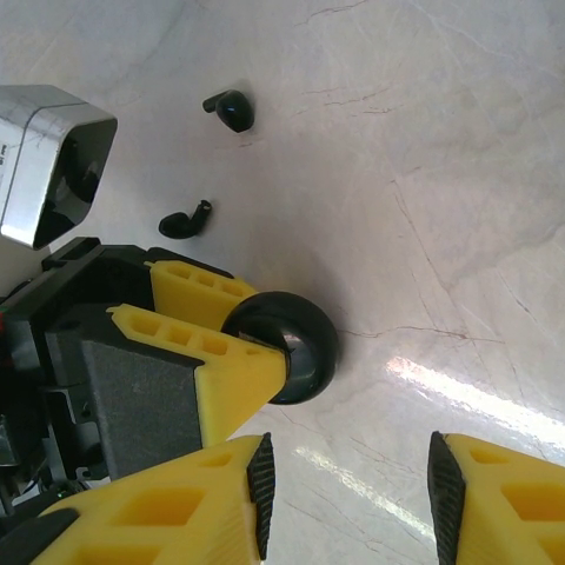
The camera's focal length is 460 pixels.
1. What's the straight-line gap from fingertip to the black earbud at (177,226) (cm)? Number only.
18.2
